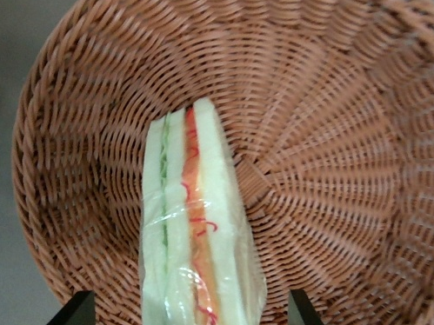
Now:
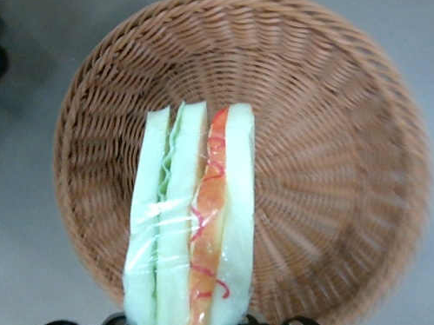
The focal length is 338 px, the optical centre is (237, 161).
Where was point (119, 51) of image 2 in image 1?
[71, 50]
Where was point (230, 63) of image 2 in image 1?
[213, 43]
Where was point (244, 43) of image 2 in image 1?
[225, 13]
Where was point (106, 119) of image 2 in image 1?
[74, 141]
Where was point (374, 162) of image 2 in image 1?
[414, 126]
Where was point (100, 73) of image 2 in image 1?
[53, 83]
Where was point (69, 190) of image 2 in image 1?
[43, 240]
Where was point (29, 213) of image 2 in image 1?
[8, 274]
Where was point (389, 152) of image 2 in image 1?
[433, 108]
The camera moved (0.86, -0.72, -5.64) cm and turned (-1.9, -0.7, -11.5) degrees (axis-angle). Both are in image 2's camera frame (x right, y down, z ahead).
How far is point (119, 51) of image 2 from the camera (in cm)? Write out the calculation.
Match in image 1: (71, 50)
Lens distortion: small
Without the rotation = (71, 50) rotated by (1.9, 0.7, 11.5) degrees = (101, 7)
Parallax in y = 7 - 51 = -44 px
Pixels from centre = 7 - 161 = -154 px
Depth = (focal length * move down - pixels from centre * move ahead) / parallax = (338 * (-0.72) - (-154) * (-5.64)) / (-44) = (-243.36 - 868.56) / (-44) = -1111.92 / (-44) = 25.3 cm
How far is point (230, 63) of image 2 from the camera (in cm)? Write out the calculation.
Match in image 1: (213, 43)
Lens distortion: small
Without the rotation = (213, 43) rotated by (1.9, 0.7, 11.5) degrees = (242, 28)
Parallax in y = 28 - 63 = -35 px
Pixels from centre = 28 - 161 = -133 px
Depth = (focal length * move down - pixels from centre * move ahead) / parallax = (338 * (-0.72) - (-133) * (-5.64)) / (-35) = (-243.36 - 750.12) / (-35) = -993.48 / (-35) = 28.4 cm
